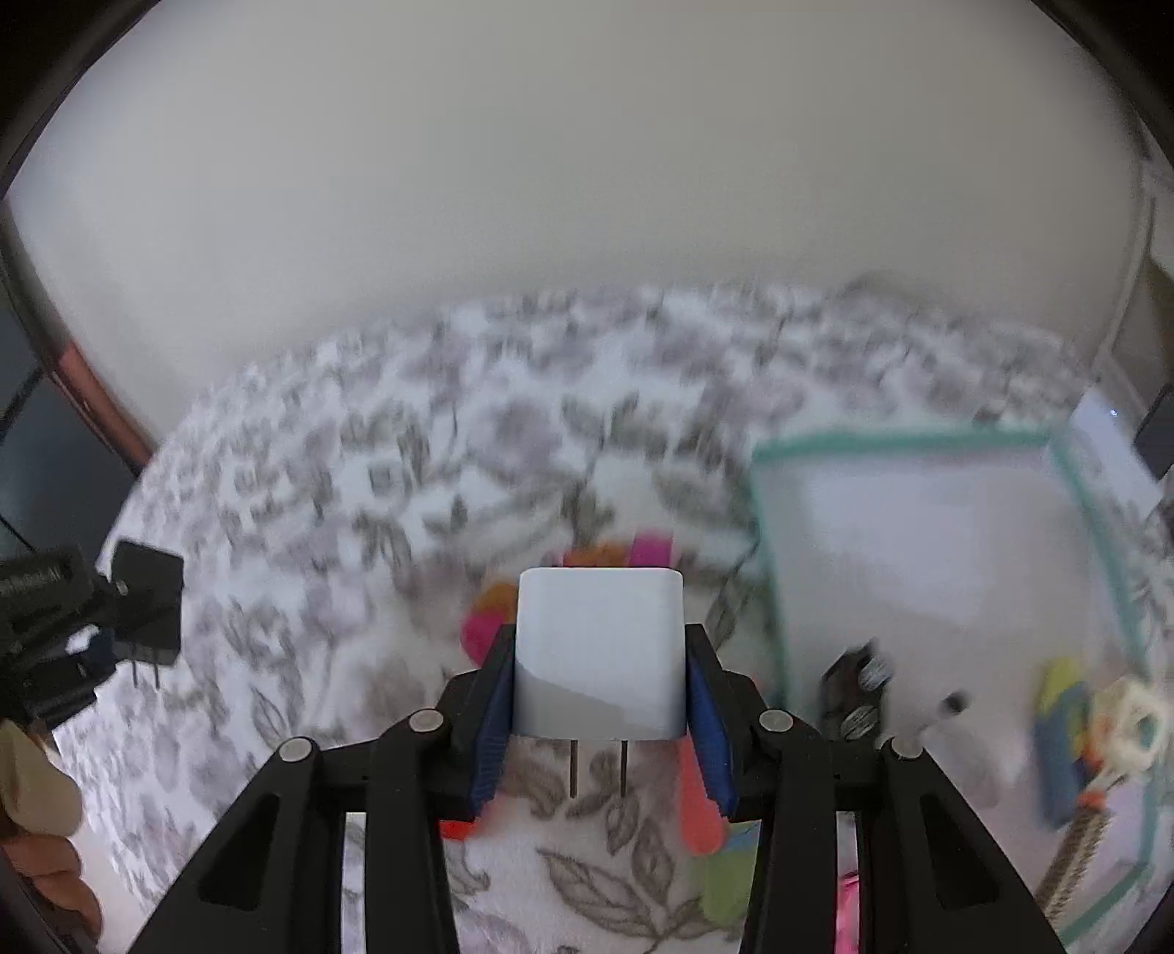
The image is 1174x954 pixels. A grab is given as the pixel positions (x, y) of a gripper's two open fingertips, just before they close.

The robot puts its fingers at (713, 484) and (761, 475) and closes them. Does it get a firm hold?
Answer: No

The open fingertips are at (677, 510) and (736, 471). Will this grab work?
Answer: No

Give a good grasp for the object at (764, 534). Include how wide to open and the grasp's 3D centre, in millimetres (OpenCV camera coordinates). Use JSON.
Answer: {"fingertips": [[741, 561], [790, 555]], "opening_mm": 25, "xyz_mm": [81, 20, 203]}

